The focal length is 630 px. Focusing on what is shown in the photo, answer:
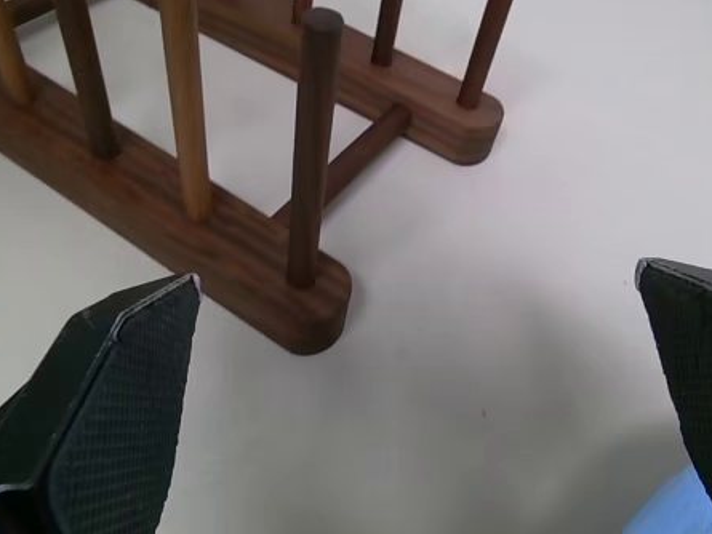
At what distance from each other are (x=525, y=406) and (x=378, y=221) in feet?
0.240

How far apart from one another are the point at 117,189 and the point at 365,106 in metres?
0.095

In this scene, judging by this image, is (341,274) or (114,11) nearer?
(341,274)

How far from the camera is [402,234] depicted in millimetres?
200

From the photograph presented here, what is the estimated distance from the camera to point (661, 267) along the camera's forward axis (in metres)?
0.097

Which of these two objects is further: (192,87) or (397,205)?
(397,205)

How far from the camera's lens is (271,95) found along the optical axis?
0.238 metres

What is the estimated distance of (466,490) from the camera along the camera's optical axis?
15.2 centimetres

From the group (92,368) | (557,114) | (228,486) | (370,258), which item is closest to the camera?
(92,368)

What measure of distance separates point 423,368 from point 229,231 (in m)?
0.066

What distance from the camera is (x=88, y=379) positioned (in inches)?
2.65

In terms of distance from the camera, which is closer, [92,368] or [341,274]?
[92,368]

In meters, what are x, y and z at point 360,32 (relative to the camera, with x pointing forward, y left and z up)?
(0.246, -0.002, 0.092)

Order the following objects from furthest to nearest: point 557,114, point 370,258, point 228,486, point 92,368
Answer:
1. point 557,114
2. point 370,258
3. point 228,486
4. point 92,368

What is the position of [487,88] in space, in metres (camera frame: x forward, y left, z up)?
(0.253, -0.053, 0.072)

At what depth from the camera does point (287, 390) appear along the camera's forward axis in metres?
0.163

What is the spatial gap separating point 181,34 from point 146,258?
72 millimetres

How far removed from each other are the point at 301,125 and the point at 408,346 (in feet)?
0.236

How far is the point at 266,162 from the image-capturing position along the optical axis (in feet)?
0.704

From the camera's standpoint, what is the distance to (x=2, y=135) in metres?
0.199

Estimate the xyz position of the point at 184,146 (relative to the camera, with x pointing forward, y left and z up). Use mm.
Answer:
(160, 44, 31)

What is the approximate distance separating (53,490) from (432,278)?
0.141 metres

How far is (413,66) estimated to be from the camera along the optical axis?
233mm
